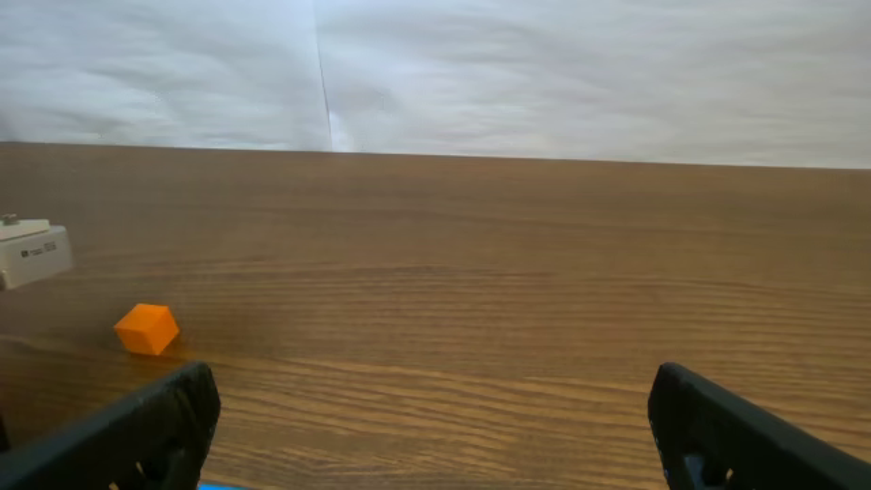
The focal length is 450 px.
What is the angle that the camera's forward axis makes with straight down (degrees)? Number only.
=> 56
